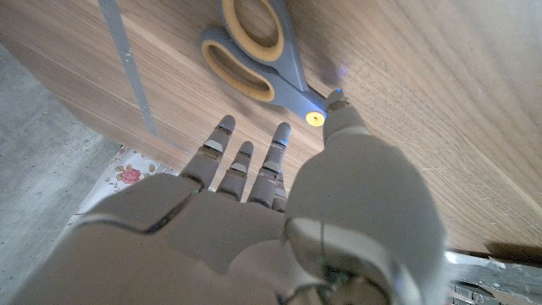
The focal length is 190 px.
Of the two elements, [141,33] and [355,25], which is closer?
[355,25]

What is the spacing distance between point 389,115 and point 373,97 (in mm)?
22

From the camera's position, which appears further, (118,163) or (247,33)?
(118,163)

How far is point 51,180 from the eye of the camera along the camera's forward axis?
1.700 ft

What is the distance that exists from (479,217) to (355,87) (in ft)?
0.775

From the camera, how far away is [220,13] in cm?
12.3

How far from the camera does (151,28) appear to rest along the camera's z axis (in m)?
0.160

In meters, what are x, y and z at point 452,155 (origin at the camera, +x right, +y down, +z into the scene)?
(0.152, -0.003, 0.161)

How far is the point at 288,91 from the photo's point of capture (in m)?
0.148

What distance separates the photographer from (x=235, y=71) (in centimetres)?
16.8

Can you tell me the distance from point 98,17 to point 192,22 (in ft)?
0.344

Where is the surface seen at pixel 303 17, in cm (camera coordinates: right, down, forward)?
(1.7, -7.8, 11.3)

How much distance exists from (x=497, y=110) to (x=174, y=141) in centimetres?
43.0

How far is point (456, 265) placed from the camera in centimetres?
40.1

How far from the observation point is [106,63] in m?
0.228

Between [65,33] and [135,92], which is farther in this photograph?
[135,92]

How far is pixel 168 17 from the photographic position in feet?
0.479

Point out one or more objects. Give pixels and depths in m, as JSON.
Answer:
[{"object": "scissors", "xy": [258, 59], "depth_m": 0.135}]
